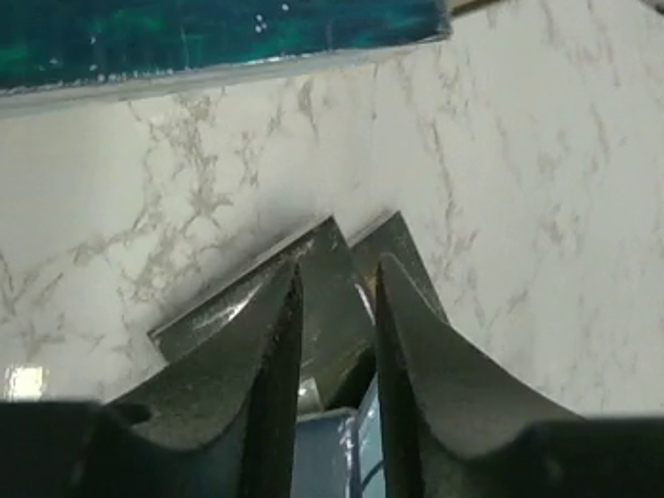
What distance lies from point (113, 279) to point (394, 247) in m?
0.232

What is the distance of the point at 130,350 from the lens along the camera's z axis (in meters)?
0.486

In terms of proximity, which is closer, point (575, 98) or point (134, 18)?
point (134, 18)

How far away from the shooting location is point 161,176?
1.648 feet

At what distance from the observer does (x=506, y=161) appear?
0.740 meters

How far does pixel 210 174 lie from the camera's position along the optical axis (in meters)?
0.526

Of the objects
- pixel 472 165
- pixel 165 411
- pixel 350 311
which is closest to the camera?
pixel 165 411

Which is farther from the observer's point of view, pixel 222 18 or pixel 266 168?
pixel 266 168

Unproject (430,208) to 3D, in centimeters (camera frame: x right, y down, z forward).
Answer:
(8.7, -3.6, 66.5)

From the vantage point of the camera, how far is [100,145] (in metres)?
0.475

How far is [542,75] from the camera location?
788mm

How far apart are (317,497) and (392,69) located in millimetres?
355

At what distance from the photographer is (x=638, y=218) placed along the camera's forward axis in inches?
35.32

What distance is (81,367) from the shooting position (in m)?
0.465

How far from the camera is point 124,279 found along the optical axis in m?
0.484

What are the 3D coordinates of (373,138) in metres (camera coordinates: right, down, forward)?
(0.035, -0.094, 0.626)

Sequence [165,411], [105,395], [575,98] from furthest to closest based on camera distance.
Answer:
1. [575,98]
2. [105,395]
3. [165,411]

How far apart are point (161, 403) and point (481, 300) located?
0.648 m

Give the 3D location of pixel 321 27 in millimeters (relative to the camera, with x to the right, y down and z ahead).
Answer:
(-2, -39, 129)

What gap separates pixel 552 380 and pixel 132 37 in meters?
0.726

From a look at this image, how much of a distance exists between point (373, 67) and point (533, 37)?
0.813ft

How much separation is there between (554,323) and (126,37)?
72.5 centimetres

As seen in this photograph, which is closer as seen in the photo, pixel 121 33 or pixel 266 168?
pixel 121 33
